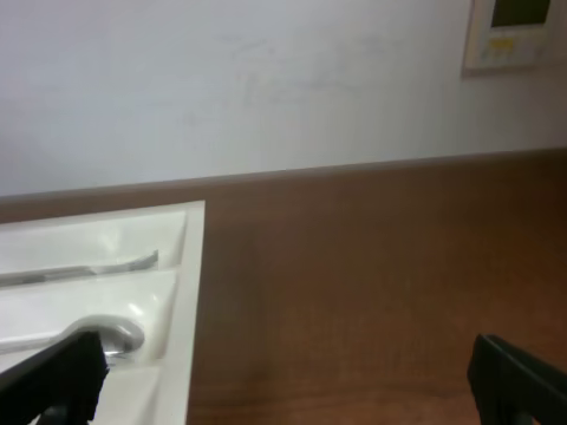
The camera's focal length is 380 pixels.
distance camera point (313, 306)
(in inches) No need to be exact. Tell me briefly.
From the lens, point (313, 306) is about 14 in away.
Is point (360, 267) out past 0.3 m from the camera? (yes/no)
Yes.
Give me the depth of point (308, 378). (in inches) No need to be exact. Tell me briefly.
From the viewpoint of this photo, point (308, 378) is 11 in away.
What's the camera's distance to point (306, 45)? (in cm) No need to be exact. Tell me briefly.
From where the picture was taken, point (306, 45) is about 54 cm away.
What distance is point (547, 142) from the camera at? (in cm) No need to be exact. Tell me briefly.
Measured from the camera, point (547, 142) is 64 cm away.
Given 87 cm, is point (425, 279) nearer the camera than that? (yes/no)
Yes.
